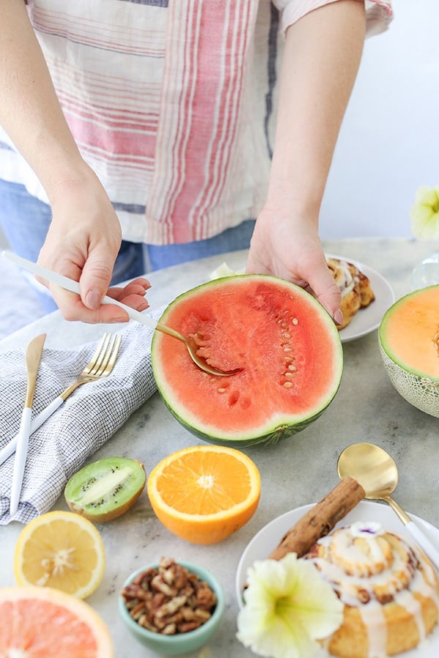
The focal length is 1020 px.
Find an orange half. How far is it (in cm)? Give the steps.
Pixel: (204, 492)
Edge pixels: (150, 499), (260, 485)
Size in pixels = √((260 - 150)² + (499 - 485)²) = 111 px
Real size ≈ 8.5 cm
Distance from the camera = focal length × real size / size in pixels = 1020 × 8.5 / 111 = 78.1 cm
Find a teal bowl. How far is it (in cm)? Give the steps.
Pixel: (178, 638)
Edge pixels: (134, 637), (224, 599)
Size in pixels = √((224 - 134)² + (637 - 599)²) = 98 px
Real size ≈ 6.6 cm
Distance from the camera = focal length × real size / size in pixels = 1020 × 6.6 / 98 = 68.7 cm
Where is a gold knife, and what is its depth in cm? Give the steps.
Pixel: (25, 418)
Edge pixels: (12, 515), (37, 336)
Size in pixels = √((37 - 12)² + (515 - 336)²) = 181 px
Real size ≈ 15.6 cm
Distance from the camera = focal length × real size / size in pixels = 1020 × 15.6 / 181 = 87.9 cm
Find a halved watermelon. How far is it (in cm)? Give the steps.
Pixel: (263, 357)
Edge pixels: (153, 369), (342, 352)
Size in pixels = √((342 - 153)² + (369 - 352)²) = 190 px
Real size ≈ 16.5 cm
Distance from the camera = focal length × real size / size in pixels = 1020 × 16.5 / 190 = 88.6 cm
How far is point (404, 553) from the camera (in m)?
0.727
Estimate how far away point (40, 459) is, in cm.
85.9
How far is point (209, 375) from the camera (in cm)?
88.1
